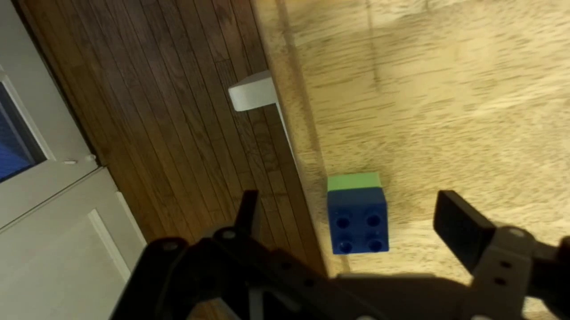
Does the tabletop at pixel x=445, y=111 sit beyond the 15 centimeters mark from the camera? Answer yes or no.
yes
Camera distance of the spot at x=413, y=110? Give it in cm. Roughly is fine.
It's about 19 centimeters away.
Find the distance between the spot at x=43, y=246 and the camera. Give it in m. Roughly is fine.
It's 1.09 meters away.
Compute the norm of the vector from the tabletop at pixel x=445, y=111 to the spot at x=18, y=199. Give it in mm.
About 1284 millimeters.
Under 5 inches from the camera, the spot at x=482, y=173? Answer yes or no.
no
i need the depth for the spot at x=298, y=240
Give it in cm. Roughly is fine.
Estimated at 139 centimeters.
